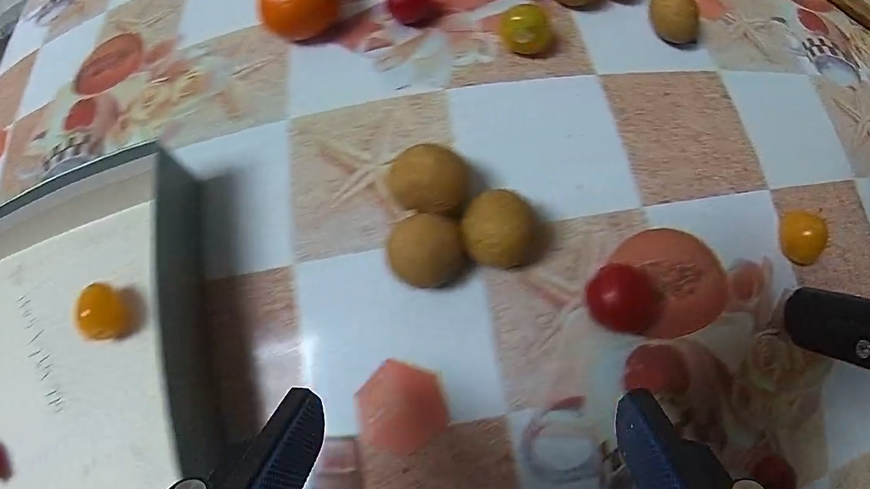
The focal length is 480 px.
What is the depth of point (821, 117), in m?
0.193
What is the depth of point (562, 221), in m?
0.174
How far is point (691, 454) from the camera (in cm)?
8.3
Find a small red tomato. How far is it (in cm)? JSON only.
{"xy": [621, 295], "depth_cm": 14.9}
